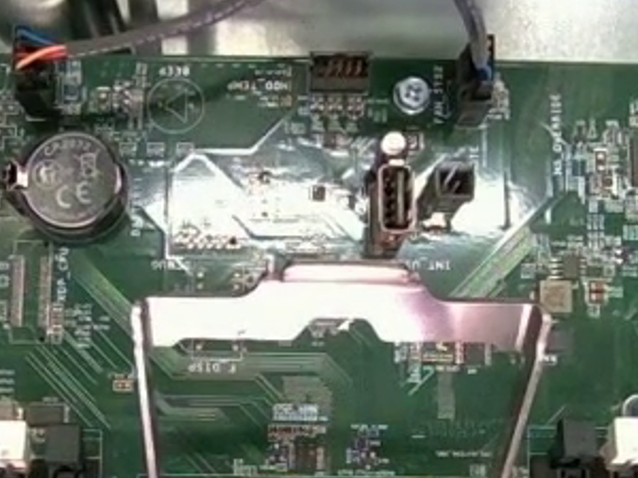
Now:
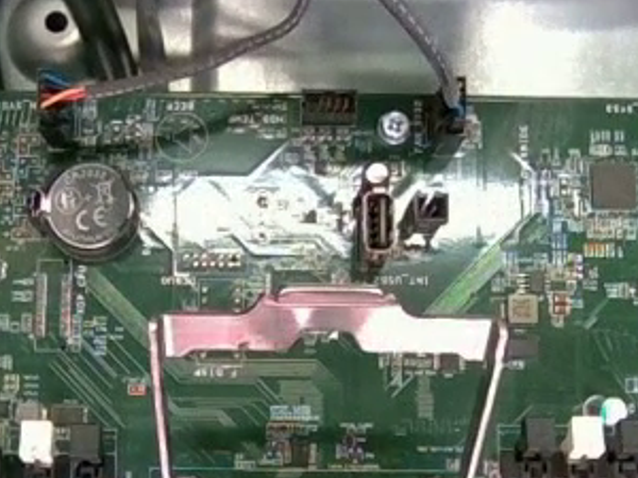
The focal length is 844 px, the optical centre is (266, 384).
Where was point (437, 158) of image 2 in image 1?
[459, 129]
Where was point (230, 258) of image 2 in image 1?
[229, 239]
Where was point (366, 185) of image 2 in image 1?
[382, 158]
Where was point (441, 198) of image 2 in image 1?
[465, 173]
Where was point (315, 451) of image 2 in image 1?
[323, 456]
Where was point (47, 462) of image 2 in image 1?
[21, 466]
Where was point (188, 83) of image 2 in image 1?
[182, 44]
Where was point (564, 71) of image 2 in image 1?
[598, 36]
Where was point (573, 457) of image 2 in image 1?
[616, 463]
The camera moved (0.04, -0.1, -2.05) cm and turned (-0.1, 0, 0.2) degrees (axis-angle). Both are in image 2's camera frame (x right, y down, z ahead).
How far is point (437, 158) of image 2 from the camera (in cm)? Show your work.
Same point in image 1: (459, 129)
Lens distortion: small
With the camera's turn undone = (459, 129) rotated by (0.1, 0, -0.2) degrees = (458, 127)
Shift in y = 127 − 158 = -31 px
Pixels from centre = 127 − 384 = -257 px
Depth = (focal length × move down − pixels from centre × move ahead) ÷ shift = (844 × (-0.1) − (-257) × (-2.05)) ÷ (-31) = (-84.4 − 526.85) ÷ (-31) = -611.25 ÷ (-31) = 19.7 cm
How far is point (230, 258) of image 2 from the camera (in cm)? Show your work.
Same point in image 1: (229, 239)
Lens distortion: small
With the camera's turn undone = (229, 239) rotated by (0.1, 0, -0.2) degrees = (228, 238)
Shift in y = 238 − 258 = -20 px
Pixels from centre = 238 − 384 = -146 px
Depth = (focal length × move down − pixels from centre × move ahead) ÷ shift = (844 × (-0.1) − (-146) × (-2.05)) ÷ (-20) = (-84.4 − 299.3) ÷ (-20) = -383.7 ÷ (-20) = 19.2 cm
